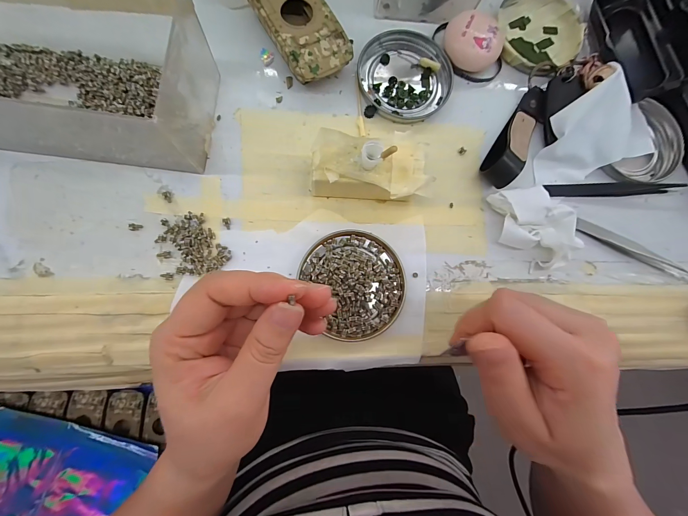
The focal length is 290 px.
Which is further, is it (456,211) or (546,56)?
(546,56)

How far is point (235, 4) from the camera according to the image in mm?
240

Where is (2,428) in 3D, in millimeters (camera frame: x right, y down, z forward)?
(-492, 246, 420)

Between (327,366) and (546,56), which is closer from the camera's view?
(327,366)

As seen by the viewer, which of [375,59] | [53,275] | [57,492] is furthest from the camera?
[57,492]

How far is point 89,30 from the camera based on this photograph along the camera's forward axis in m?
0.205

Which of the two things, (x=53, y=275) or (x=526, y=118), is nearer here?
(x=53, y=275)

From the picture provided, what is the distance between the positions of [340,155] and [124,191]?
0.534 ft

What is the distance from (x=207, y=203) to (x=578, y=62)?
325 millimetres

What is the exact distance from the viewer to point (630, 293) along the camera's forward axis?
0.235 meters

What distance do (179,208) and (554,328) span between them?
0.249 metres

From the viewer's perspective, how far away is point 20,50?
21.8 centimetres

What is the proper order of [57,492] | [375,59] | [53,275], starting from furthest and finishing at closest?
1. [57,492]
2. [375,59]
3. [53,275]

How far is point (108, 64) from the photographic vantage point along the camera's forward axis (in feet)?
0.729

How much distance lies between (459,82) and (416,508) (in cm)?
32.9

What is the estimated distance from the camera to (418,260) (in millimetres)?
229

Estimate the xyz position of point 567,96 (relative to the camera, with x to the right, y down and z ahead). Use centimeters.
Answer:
(18.5, -13.3, 24.0)

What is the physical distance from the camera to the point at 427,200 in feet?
0.771

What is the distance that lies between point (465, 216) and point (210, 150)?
0.686 ft

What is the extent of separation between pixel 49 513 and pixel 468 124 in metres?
0.734

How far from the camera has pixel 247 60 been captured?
0.793 feet

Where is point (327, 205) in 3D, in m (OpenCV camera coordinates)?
(-0.013, -0.041, 0.229)

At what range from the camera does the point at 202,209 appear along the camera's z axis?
22.0cm
